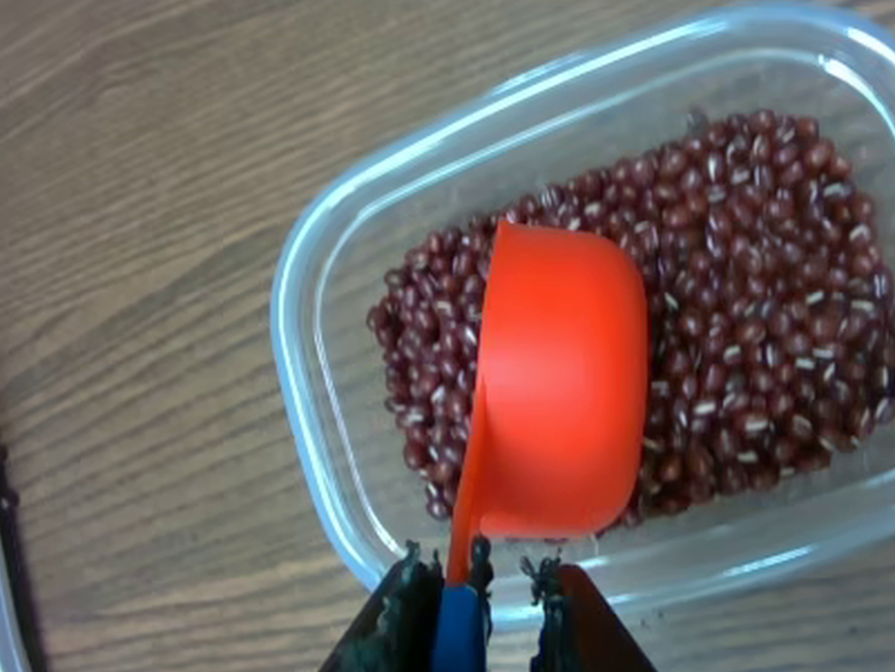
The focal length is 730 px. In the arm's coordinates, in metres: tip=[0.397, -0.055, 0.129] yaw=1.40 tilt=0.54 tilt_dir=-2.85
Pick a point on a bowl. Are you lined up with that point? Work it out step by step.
Bowl: pixel (788, 56)
Where the gripper would land: (563, 530)
Offset right in the image ≈ 0.045 m
Offset up in the image ≈ 0.098 m
Image right, in the arm's axes = (cos(yaw), sin(yaw)) = (cos(1.40), sin(1.40)) = (0.170, 0.985)
Image up, in the arm's axes = (-sin(yaw), cos(yaw)) = (-0.985, 0.170)
Move = offset right × image right + offset up × image up = 0.045 × (0.170, 0.985) + 0.098 × (-0.985, 0.170) = (-0.089, 0.061) m
New position = tip + move = (0.397, -0.055) + (-0.089, 0.061) = (0.308, 0.006) m
Length of the move = √((-0.089)² + 0.061²) = 0.108 m
Lined up (within 0.02 m)? 0.108 ≥ 0.02, so no
